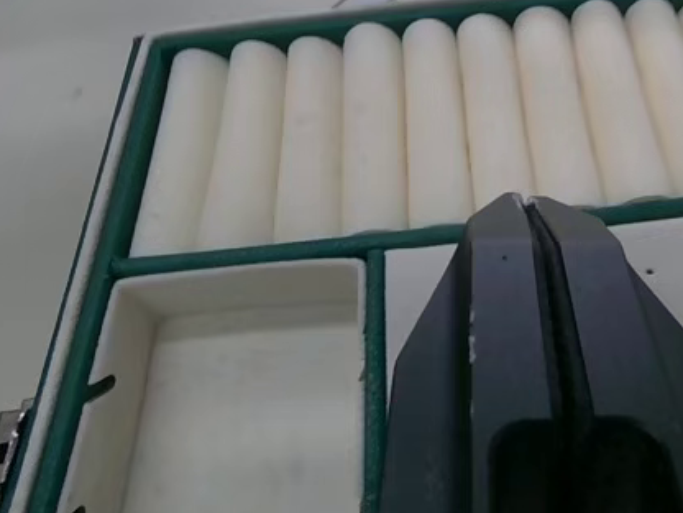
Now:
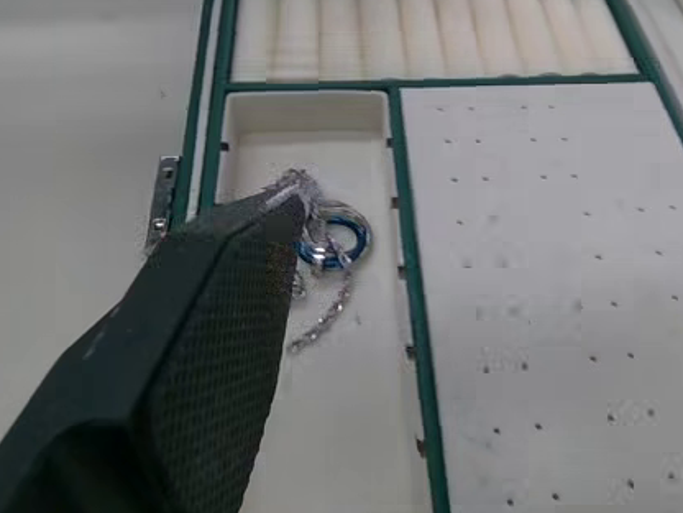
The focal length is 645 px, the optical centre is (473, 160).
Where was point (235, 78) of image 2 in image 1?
[136, 247]
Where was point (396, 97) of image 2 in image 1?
[378, 271]
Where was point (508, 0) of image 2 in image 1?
[577, 53]
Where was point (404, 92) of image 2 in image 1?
[391, 260]
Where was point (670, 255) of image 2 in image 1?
out of view
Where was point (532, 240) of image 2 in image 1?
out of view
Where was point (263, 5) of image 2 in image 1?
[197, 104]
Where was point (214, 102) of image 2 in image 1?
[87, 305]
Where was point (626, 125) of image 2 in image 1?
out of view
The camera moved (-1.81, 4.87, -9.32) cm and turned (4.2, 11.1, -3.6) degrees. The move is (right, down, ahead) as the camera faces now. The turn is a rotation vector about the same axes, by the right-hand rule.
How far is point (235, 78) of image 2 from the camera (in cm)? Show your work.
In image 1: (136, 247)
Lens distortion: small
Corrected for the turn = (136, 247) rotated by (-4.2, -11.1, 3.6) degrees = (-57, 282)
Disparity in x = -57 - 235 = -292 px
Pixels from centre = -57 - 473 = -530 px
Depth = (focal length × move right - pixels from centre × move ahead) / disparity = (645 × (-1.81) - (-530) × (-9.32)) / (-292) = (-1167.45 - 4939.6) / (-292) = -6107.05 / (-292) = 20.9 cm
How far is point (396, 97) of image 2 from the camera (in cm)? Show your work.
In image 1: (378, 271)
Lens distortion: small
Corrected for the turn = (378, 271) rotated by (-4.2, -11.1, 3.6) degrees = (233, 317)
Disparity in y = 317 - 97 = 220 px
Pixels from centre = 317 - 160 = 157 px
Depth = (focal length × move down - pixels from centre × move ahead) / disparity = (645 × 4.87 - 157 × (-9.32)) / 220 = (3141.15 - (-1463.24)) / 220 = 4604.39 / 220 = 20.9 cm
